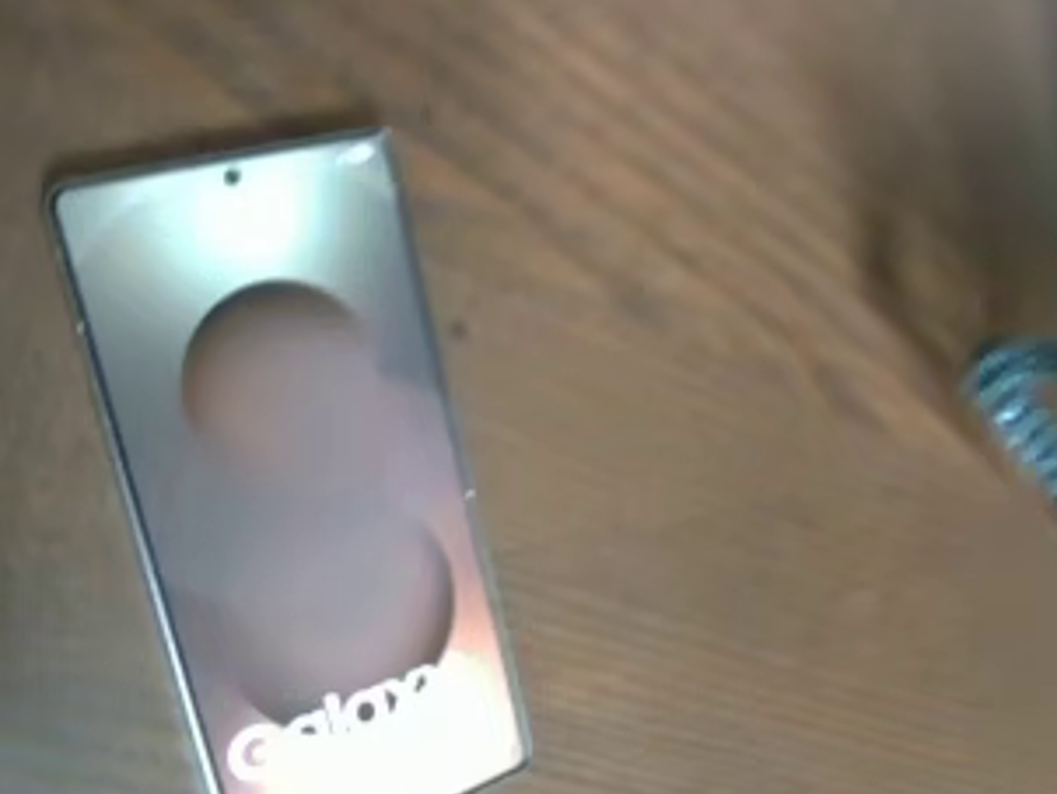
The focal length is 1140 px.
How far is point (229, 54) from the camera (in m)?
0.253
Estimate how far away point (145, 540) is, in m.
0.240
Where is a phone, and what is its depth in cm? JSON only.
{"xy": [239, 250], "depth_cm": 24.5}
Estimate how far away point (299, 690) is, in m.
0.258
